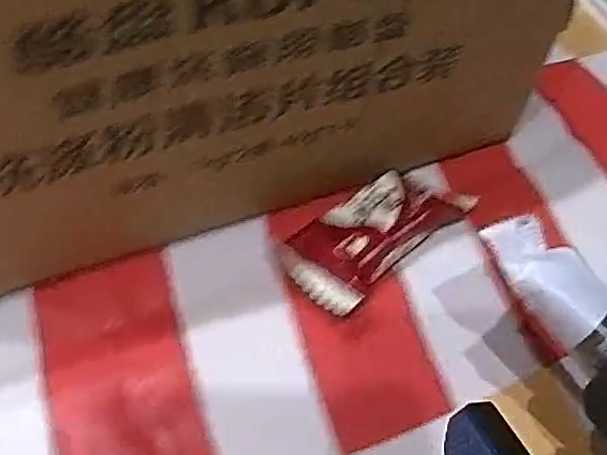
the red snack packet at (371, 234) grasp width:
2.6cm
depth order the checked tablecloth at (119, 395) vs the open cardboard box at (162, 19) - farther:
the checked tablecloth
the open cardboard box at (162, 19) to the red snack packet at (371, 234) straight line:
9.5cm
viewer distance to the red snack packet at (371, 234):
19.3cm
